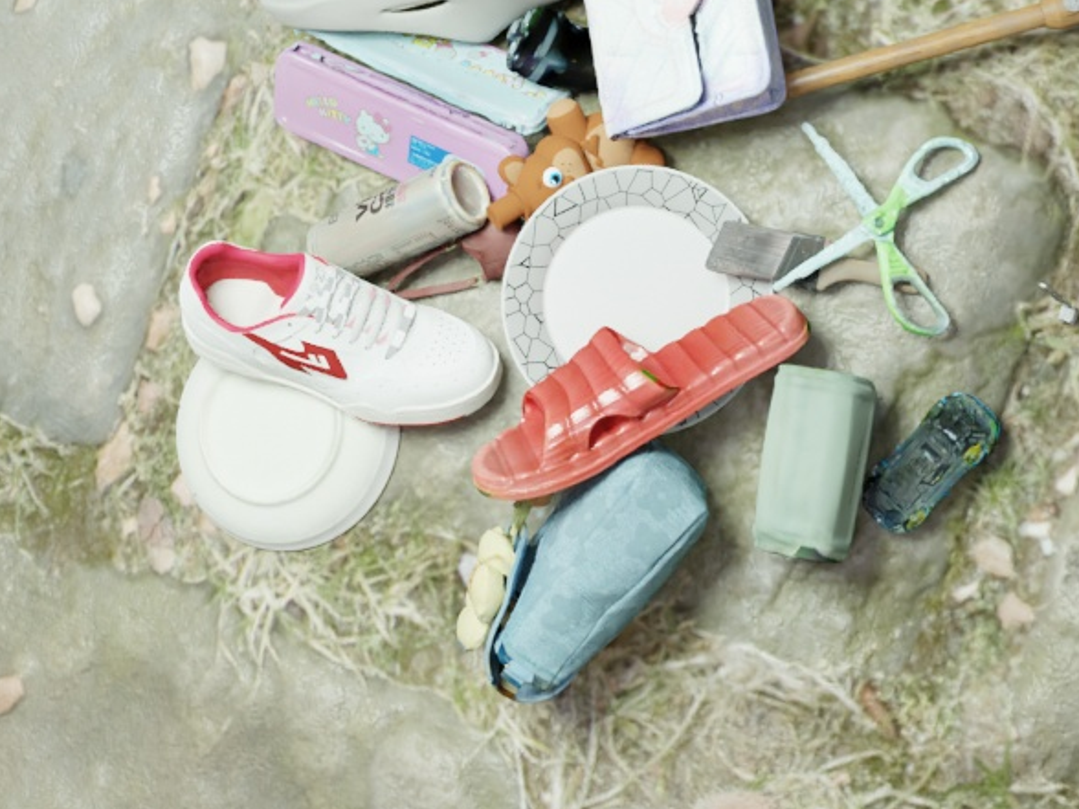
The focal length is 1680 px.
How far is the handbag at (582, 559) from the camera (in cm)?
112.7
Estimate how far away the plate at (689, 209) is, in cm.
117.8
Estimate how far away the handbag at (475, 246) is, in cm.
123.3
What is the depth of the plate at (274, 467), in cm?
125.1
